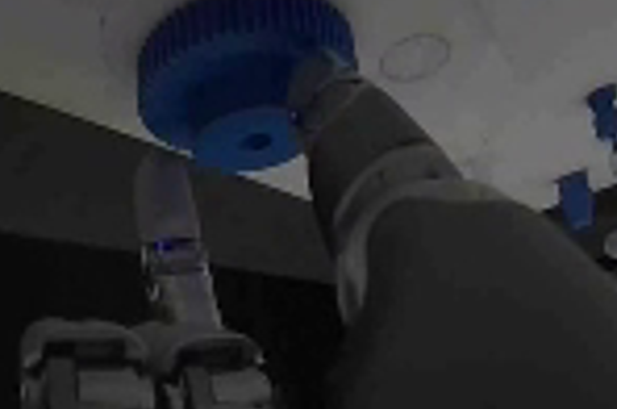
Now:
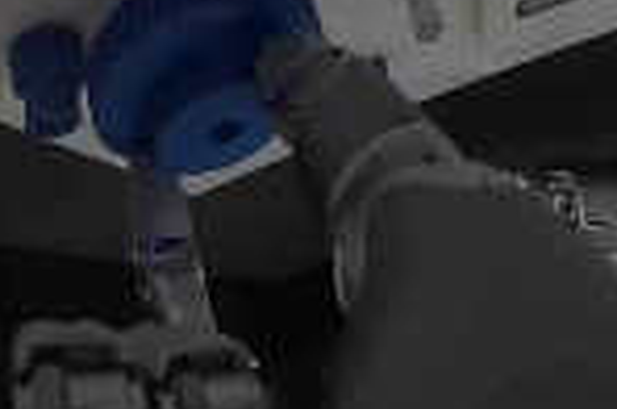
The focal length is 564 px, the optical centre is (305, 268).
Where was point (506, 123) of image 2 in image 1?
out of view
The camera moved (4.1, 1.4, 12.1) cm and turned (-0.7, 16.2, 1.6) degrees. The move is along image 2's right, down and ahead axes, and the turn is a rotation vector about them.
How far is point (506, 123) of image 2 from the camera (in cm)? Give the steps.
Same point in image 1: out of view, so can't triangulate
Estimated depth: about 34.8 cm
